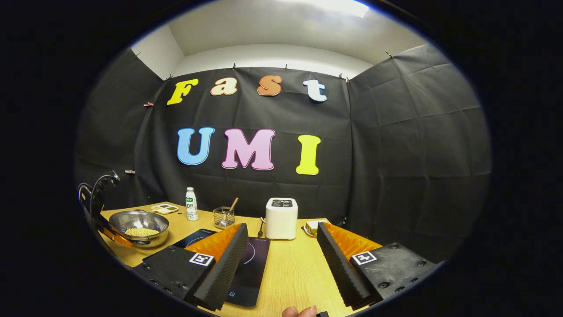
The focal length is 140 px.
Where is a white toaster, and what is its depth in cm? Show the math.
Location: (280, 206)
Edge pixels: (265, 217), (297, 219)
Size in pixels = √((297 - 265)² + (219 - 217)²) = 32 px
Physical size ≈ 12.3 cm
Distance = focal length · physical size / size in pixels = 140 · 12.3 / 32 = 53.8 cm
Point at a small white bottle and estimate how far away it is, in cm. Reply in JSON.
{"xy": [190, 195], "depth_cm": 61.9}
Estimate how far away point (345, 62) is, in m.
1.30
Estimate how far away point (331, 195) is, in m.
0.98
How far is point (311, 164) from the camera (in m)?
0.99
